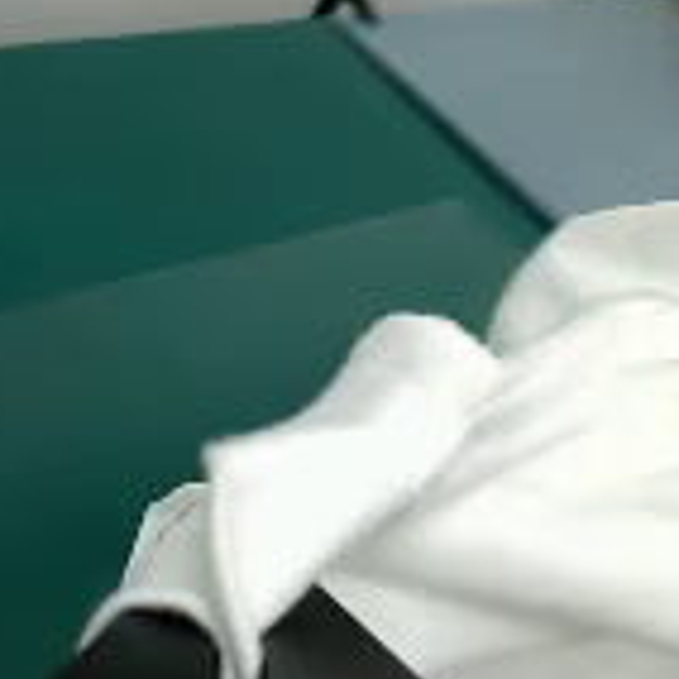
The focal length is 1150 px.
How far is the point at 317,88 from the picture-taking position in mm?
1244

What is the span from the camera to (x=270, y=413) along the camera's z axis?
0.863 m

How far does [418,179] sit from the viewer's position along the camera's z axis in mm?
1189

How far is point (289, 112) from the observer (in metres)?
1.185

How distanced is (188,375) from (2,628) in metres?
0.264

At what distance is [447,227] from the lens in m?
1.147

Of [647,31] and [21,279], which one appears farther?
[647,31]

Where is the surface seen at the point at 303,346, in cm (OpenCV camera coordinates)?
(-2.9, 0.6, 93.3)

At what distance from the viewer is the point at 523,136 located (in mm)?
1339

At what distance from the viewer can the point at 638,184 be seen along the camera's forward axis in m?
1.361

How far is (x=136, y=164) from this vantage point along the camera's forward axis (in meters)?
1.017

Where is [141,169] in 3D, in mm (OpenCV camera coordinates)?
(-176, -151, 1016)

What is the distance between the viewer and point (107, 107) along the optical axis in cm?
106.3

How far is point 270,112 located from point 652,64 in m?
0.697

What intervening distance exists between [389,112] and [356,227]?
0.236m

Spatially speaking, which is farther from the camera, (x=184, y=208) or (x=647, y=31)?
(x=647, y=31)

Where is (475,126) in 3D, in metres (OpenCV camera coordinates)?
(0.151, -0.238, 1.311)

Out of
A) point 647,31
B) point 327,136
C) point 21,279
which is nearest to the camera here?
point 21,279

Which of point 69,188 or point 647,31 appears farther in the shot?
point 647,31

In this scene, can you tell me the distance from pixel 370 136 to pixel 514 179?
0.541ft

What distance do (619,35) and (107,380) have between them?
3.634ft

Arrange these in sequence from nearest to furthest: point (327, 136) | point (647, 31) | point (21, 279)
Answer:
point (21, 279) → point (327, 136) → point (647, 31)

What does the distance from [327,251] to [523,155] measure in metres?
0.363
